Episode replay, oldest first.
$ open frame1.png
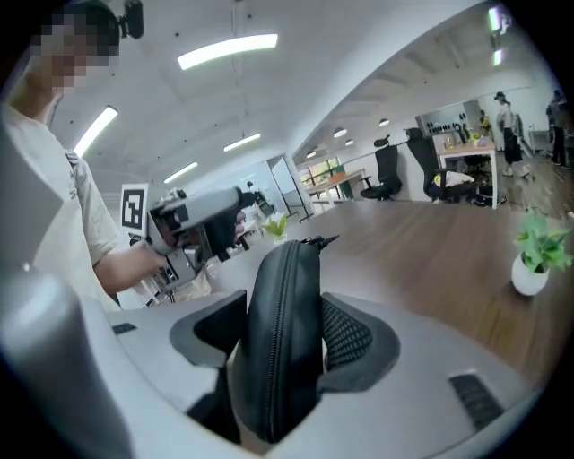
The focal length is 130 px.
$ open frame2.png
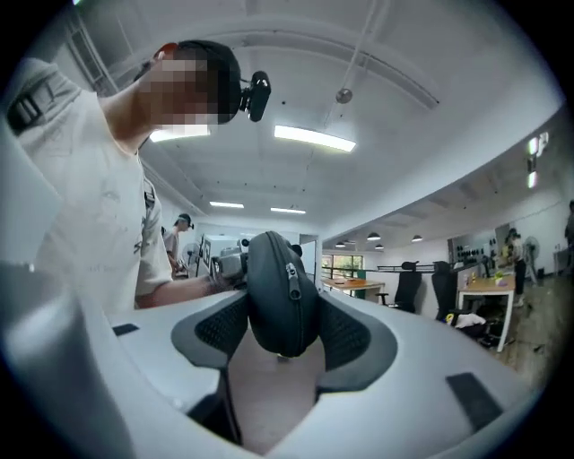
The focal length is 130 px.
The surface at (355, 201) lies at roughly 3.62m from the camera.
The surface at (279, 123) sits 2.33m from the camera.
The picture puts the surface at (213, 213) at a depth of 5.62m.
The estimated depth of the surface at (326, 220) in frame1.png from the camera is 0.65m.
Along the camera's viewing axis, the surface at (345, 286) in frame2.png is 2.17m out.
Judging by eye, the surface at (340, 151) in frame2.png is 2.90m from the camera.
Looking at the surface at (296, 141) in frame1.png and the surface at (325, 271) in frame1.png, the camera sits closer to the surface at (325, 271) in frame1.png.
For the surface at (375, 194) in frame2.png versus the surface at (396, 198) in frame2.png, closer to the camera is the surface at (396, 198) in frame2.png.
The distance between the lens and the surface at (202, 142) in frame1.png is 3.86m.
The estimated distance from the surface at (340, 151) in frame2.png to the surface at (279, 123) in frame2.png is 1.59m.
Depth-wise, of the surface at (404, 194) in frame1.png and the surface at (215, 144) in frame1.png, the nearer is the surface at (404, 194) in frame1.png.
